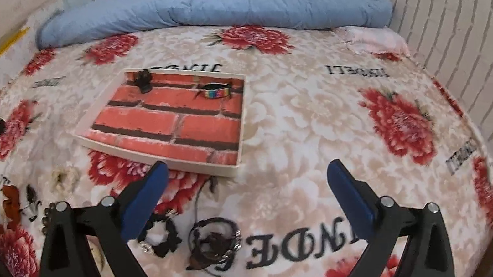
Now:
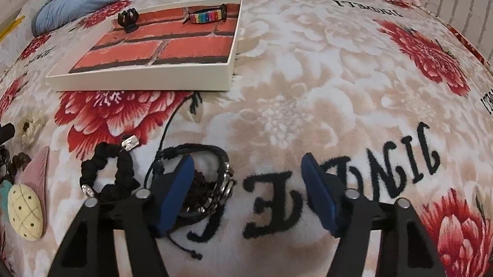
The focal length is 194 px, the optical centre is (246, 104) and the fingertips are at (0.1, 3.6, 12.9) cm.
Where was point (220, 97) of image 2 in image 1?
[229, 180]
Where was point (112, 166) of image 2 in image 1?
[159, 227]
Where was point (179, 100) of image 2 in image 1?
[201, 181]
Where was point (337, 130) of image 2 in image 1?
[304, 210]
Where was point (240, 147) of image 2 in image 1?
[244, 219]
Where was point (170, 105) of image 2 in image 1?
[195, 184]
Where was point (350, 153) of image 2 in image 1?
[309, 225]
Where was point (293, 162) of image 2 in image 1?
[274, 229]
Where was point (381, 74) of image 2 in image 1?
[348, 160]
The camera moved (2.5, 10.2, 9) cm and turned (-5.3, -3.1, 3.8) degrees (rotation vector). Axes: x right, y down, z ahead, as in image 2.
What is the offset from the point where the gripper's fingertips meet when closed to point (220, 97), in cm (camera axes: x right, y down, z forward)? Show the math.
In image 1: (229, 180)
Lens distortion: too large to triangulate
Estimated depth: about 20.2 cm
Right of the camera = (x - centre x) * depth / focal length = (220 - 246) * 20.2 / 194 = -2.7 cm
Down from the camera = (y - centre y) * depth / focal length = (97 - 104) * 20.2 / 194 = -0.7 cm
From the fingertips = (right, down, depth) - fingertips = (-2.7, -0.7, 20.2) - (0.1, 3.6, 12.9) = (-2.8, -4.3, 7.3) cm
Is that point where the fingertips would close? no
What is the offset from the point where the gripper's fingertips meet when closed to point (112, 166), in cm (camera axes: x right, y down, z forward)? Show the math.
In image 1: (159, 227)
Lens distortion: significant, but it mostly cancels in the depth
Without the rotation = (159, 227) rotated by (5.3, 3.1, -3.8) degrees = (183, 206)
Shift in x = 183 - 112 = 71 px
Pixels from centre = 183 - 246 = -63 px
Depth = (focal length * move right - pixels from centre * move ahead) / shift = (194 * 2.5 - (-63) * 9) / 71 = (485 - (-567)) / 71 = 1052 / 71 = 14.8 cm
Right of the camera: about -13.1 cm
Down from the camera: about 6.0 cm
From the fingertips = (right, down, depth) - fingertips = (-13.1, 6.0, 14.8) - (0.1, 3.6, 12.9) = (-13.2, 2.4, 1.9) cm
Is that point where the fingertips would close? no
